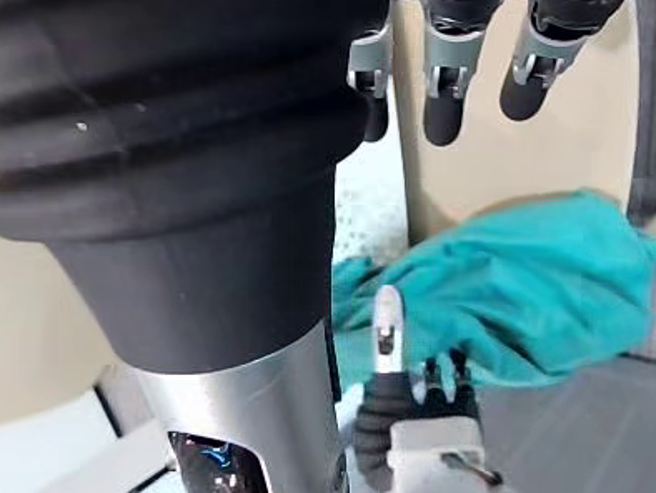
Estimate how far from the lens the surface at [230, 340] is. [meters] 0.065 meters
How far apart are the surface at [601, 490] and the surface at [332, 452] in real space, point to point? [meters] 0.525 meters
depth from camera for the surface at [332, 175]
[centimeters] 6.5 centimeters
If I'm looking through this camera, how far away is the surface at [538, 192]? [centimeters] 28.3 centimeters
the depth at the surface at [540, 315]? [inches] 10.4 inches
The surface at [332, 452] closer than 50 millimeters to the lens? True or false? false
